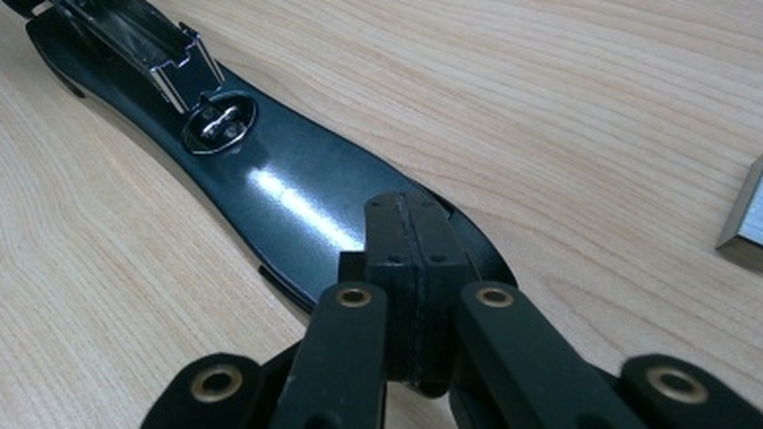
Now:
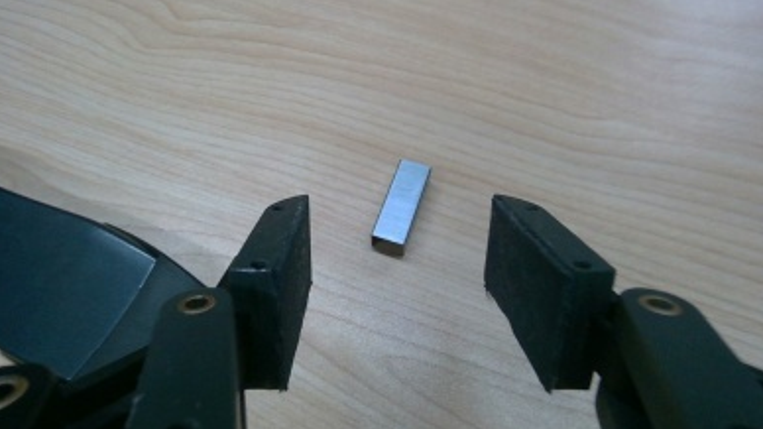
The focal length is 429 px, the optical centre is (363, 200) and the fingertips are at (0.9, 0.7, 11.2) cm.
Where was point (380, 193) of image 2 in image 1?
[723, 184]
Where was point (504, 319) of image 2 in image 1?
out of view
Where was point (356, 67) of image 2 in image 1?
[678, 26]
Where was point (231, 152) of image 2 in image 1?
[512, 101]
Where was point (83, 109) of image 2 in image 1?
[341, 32]
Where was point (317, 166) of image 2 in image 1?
[627, 135]
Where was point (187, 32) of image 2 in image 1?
out of view
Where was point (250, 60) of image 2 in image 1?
[533, 3]
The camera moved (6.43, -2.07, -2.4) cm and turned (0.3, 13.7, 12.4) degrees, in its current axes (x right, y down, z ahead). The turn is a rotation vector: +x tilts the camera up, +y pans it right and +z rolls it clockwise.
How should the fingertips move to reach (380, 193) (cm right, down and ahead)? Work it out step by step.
Same point in image 1: (723, 184)
Lens distortion: small
With the camera's turn undone = (723, 184) rotated by (-0.3, -13.7, -12.4) degrees = (566, 133)
Shift in x = 566 - 380 = 186 px
Pixels from centre = 566 - 363 = 203 px
Depth = (focal length * move right - pixels from centre * move ahead) / shift = (429 * 6.43 - 203 * (-2.4)) / 186 = (2758.47 - (-487.2)) / 186 = 3245.67 / 186 = 17.4 cm
Right of the camera = (x - centre x) * depth / focal length = (380 - 363) * 17.4 / 429 = 0.7 cm
Down from the camera = (y - centre y) * depth / focal length = (193 - 200) * 17.4 / 429 = -0.3 cm
From the fingertips = (right, down, depth) - fingertips = (0.7, -0.3, 17.4) - (0.9, 0.7, 11.2) = (-0.2, -1.0, 6.2) cm
Between the fingers? no
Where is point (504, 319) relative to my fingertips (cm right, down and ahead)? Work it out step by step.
Same point in image 1: out of view, so can't triangulate
Depth ≈ 14.5 cm
Right of the camera = (x - centre x) * depth / focal length = (504 - 363) * 14.5 / 429 = 4.8 cm
Down from the camera = (y - centre y) * depth / focal length = (319 - 200) * 14.5 / 429 = 4.0 cm
From the fingertips = (right, down, depth) - fingertips = (4.8, 4.0, 14.5) - (0.9, 0.7, 11.2) = (3.9, 3.3, 3.3) cm
Between the fingers? no
